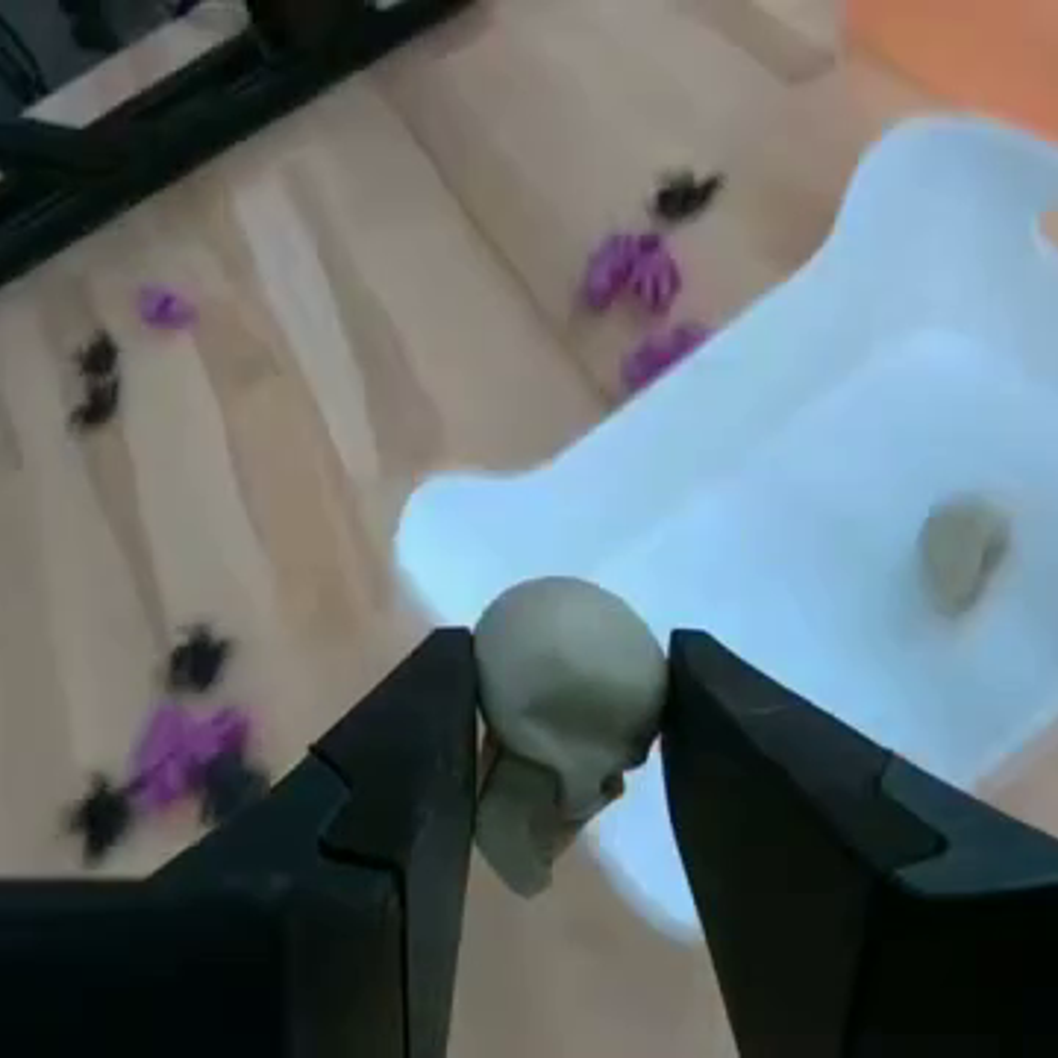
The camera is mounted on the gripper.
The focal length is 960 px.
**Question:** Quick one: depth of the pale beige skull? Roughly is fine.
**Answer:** It's 10 centimetres away.

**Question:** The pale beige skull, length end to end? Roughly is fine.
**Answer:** Roughly 3 centimetres at its longest.

